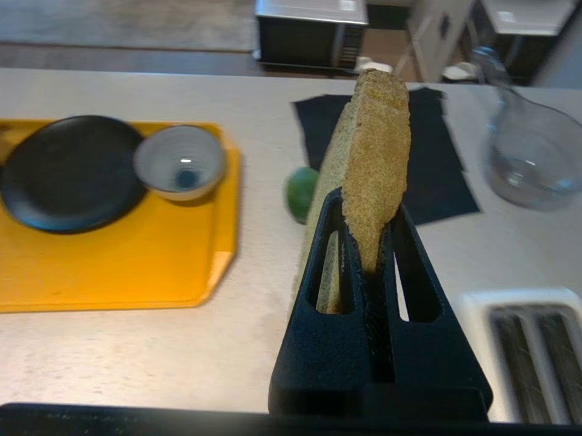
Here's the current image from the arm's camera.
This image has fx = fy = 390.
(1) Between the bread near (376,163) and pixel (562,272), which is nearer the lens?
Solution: The bread near (376,163).
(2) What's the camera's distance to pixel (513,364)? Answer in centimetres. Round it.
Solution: 33 centimetres.
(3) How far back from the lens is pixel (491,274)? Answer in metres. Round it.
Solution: 0.55 metres.
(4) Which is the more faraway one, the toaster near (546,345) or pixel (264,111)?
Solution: Pixel (264,111).
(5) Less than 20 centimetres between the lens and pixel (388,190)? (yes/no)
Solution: Yes.
